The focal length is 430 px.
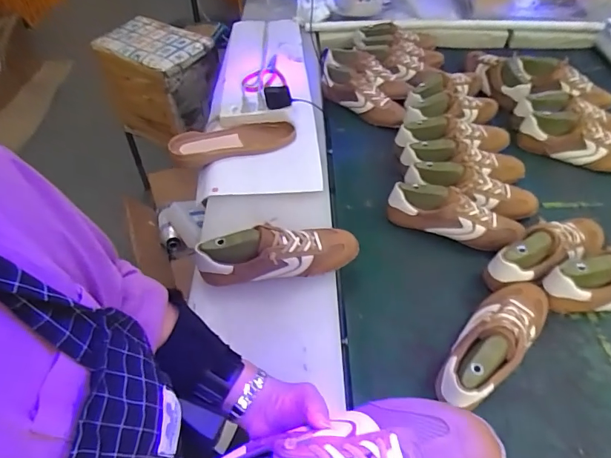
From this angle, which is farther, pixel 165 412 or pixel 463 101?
pixel 463 101

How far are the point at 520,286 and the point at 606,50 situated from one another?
3.306ft

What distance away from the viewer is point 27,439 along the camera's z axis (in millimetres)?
216

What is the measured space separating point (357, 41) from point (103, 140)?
1.20m

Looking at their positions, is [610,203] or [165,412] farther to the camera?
[610,203]

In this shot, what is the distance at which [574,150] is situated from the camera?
3.230 feet

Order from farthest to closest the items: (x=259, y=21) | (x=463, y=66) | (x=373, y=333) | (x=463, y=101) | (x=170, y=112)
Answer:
(x=170, y=112)
(x=259, y=21)
(x=463, y=66)
(x=463, y=101)
(x=373, y=333)

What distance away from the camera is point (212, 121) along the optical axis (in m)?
1.03

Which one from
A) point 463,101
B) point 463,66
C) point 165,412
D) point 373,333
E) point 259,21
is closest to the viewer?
point 165,412

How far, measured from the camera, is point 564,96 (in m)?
1.04

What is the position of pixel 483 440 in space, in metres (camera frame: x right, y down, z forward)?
(0.135, 0.161, 0.331)

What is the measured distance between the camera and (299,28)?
53.25 inches

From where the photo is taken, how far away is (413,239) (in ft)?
2.78

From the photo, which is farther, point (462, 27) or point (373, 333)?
point (462, 27)

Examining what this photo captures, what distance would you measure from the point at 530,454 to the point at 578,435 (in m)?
0.08

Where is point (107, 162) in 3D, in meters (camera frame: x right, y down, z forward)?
(-0.860, -0.289, 1.889)

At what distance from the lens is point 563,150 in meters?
0.99

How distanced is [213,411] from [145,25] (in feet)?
5.29

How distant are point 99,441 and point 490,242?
74.8 centimetres

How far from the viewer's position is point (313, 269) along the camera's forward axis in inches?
28.55

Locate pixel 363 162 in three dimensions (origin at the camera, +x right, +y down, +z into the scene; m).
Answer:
(0.137, -0.157, 1.024)

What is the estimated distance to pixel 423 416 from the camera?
357mm

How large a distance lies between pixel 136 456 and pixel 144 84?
1521mm
